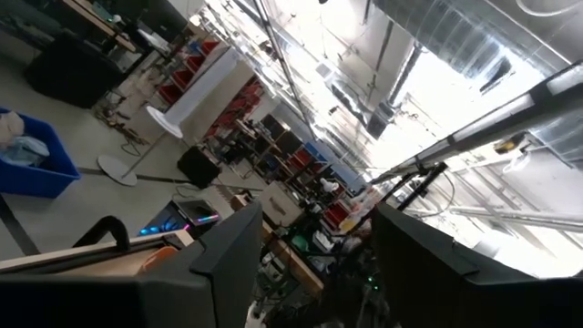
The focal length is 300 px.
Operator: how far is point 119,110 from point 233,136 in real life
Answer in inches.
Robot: 87.8 in
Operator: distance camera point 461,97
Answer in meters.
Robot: 3.139 m
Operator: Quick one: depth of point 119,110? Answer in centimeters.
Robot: 378.5 cm
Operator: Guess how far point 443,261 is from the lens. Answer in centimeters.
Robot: 6.4 cm
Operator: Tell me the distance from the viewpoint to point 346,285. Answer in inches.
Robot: 20.8 in
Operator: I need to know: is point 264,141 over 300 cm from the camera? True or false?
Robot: true
